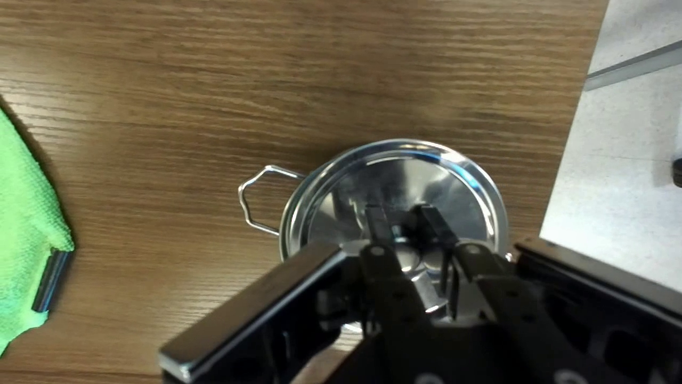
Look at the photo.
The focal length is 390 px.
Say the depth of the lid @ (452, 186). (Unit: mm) Roughly 176 millimeters.
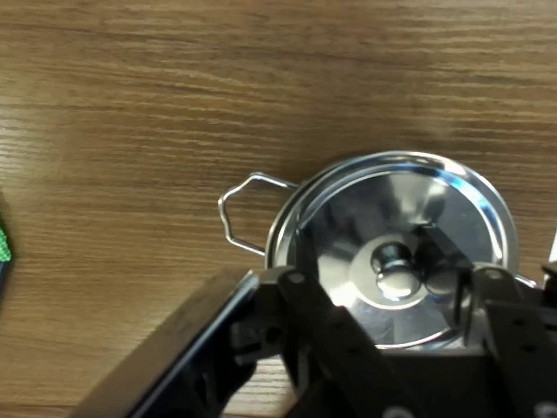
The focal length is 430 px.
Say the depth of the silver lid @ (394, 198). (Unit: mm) Roughly 172 millimeters.
